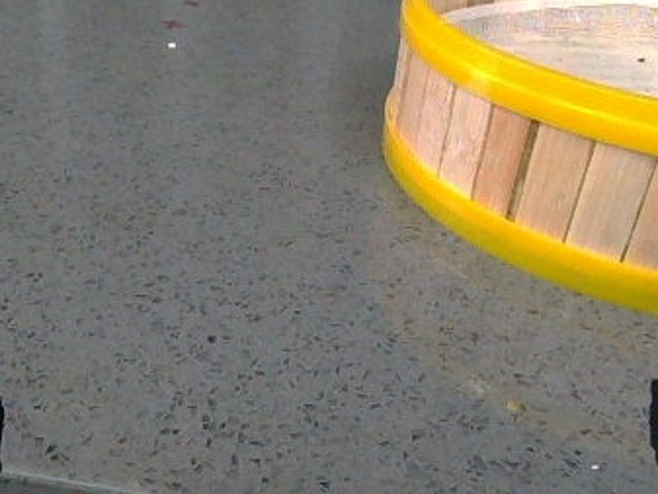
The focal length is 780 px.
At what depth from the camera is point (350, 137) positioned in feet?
1.139

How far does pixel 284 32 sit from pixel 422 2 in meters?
0.194

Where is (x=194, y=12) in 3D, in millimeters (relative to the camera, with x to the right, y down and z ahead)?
(-87, -151, 494)

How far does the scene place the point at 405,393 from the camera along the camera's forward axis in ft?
0.693

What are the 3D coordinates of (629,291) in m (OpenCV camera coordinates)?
(0.093, 0.014, 0.252)

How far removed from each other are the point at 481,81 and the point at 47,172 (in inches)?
6.44

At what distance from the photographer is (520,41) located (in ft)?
1.281

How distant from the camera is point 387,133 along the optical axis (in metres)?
0.325

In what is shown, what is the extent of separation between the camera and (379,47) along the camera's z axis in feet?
1.514

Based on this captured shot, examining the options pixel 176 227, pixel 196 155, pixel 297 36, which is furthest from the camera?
pixel 297 36

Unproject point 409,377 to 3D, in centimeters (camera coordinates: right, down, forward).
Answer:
(2.1, 3.6, 21.6)

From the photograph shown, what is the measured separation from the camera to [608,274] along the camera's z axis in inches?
9.90

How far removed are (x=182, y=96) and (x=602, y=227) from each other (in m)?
0.208

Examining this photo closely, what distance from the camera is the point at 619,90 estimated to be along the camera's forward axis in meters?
0.232

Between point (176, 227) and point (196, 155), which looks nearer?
point (176, 227)

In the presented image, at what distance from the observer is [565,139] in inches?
9.55

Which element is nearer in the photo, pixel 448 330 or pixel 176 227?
pixel 448 330

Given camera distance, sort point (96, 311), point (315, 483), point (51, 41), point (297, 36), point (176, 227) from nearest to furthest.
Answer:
point (315, 483) < point (96, 311) < point (176, 227) < point (51, 41) < point (297, 36)

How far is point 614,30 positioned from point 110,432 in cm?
33.3

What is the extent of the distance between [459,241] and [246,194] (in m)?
0.080

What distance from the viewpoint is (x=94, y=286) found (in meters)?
0.235

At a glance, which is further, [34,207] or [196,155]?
[196,155]

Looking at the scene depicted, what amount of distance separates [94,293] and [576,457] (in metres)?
0.141
